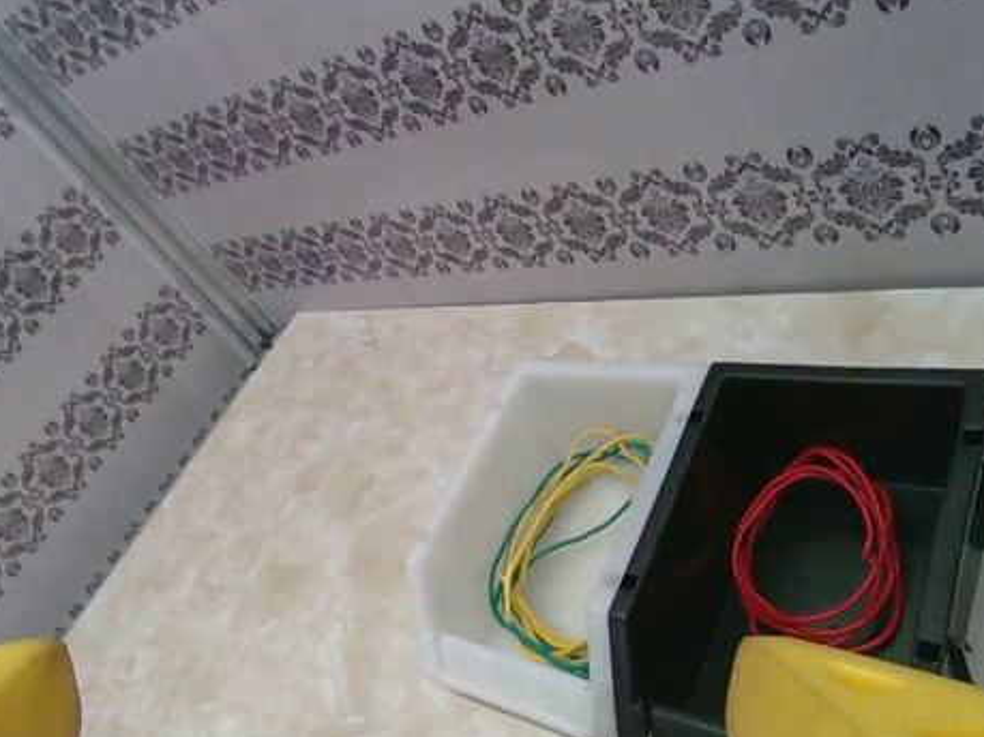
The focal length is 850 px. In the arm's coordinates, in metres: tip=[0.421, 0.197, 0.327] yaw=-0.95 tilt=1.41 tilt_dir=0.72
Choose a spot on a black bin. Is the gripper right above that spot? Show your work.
Black bin: at (948, 408)
Going straight down, the gripper lands: below the picture
Offset right in the picture ≈ 0.118 m
Offset up in the picture ≈ 0.212 m
Picture right, in the arm's axes = (cos(yaw), sin(yaw)) = (cos(-0.95), sin(-0.95)) = (0.582, -0.813)
Picture up, in the arm's axes = (-sin(yaw), cos(yaw)) = (0.813, 0.582)
Move = offset right * picture right + offset up * picture up = 0.118 * (0.582, -0.813) + 0.212 * (0.813, 0.582) = (0.241, 0.027) m
Target = tip + move = (0.421, 0.197) + (0.241, 0.027) = (0.662, 0.224) m
Length of the move = sqrt(0.241^2 + 0.027^2) = 0.243 m
Lined up (within 0.02 m)? 0.243 >= 0.02, so no
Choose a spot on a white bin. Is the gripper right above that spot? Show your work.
White bin: at (476, 545)
Going straight down, the gripper lands: below the picture
Offset right in the picture ≈ -0.111 m
Offset up in the picture ≈ 0.260 m
Picture right, in the arm's axes = (cos(yaw), sin(yaw)) = (cos(-0.95), sin(-0.95)) = (0.582, -0.813)
Picture up, in the arm's axes = (-sin(yaw), cos(yaw)) = (0.813, 0.582)
Move = offset right * picture right + offset up * picture up = -0.111 * (0.582, -0.813) + 0.260 * (0.813, 0.582) = (0.147, 0.242) m
Target = tip + move = (0.421, 0.197) + (0.147, 0.242) = (0.568, 0.439) m
Length of the move = sqrt(0.147^2 + 0.242^2) = 0.283 m
Lined up (within 0.02 m)? 0.283 >= 0.02, so no
